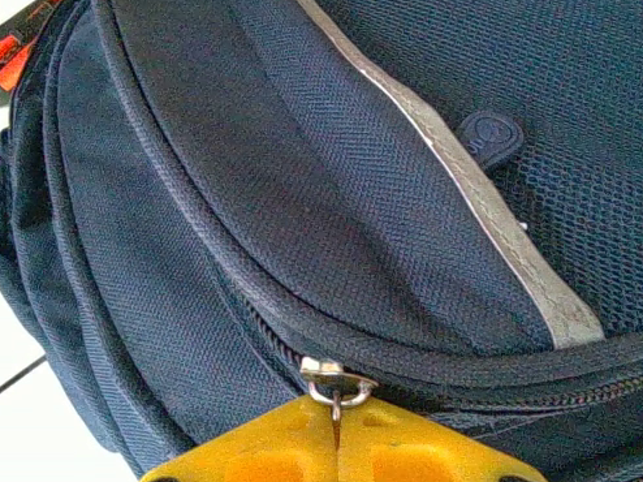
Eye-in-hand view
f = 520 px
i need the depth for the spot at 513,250 Around 9.5cm.
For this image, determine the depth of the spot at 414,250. Roughly 9.8cm.
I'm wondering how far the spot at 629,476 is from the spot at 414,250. Around 7.4cm.
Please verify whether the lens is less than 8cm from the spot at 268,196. Nope.
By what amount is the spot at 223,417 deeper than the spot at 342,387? Looks like 2.3cm.
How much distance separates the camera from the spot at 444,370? Maybe 8.3cm.
